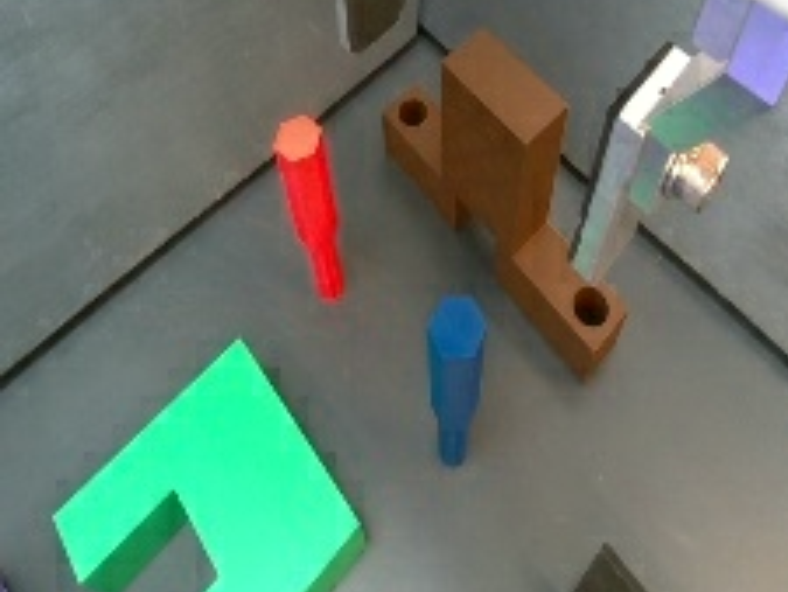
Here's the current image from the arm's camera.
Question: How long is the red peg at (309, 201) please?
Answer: 3.8 inches

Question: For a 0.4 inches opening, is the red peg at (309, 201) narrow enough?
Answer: no

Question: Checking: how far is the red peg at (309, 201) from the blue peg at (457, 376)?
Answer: 4.0 inches

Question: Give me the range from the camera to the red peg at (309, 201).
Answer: 10.5 inches

